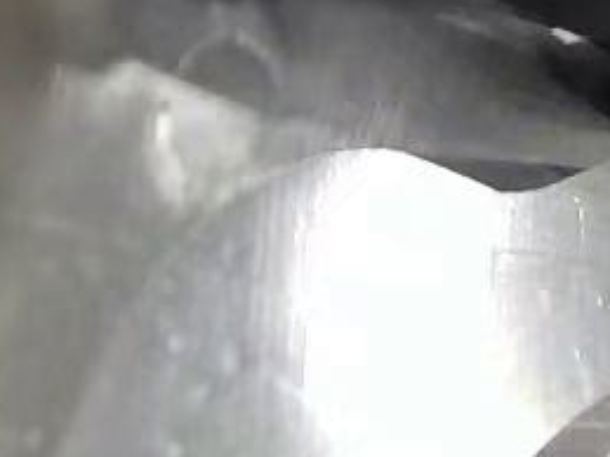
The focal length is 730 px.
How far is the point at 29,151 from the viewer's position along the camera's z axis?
0.166 metres

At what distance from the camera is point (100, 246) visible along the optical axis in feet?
0.556

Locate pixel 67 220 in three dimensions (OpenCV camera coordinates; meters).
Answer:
(-0.048, -0.002, 0.167)

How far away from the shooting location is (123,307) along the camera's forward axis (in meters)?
0.169

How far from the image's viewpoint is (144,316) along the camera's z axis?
170 mm

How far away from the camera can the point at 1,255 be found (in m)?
0.160

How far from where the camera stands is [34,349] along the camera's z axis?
159 mm

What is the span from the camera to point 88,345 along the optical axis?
0.164m

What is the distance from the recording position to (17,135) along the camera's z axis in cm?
16.6

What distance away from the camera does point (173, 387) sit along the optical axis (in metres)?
0.168
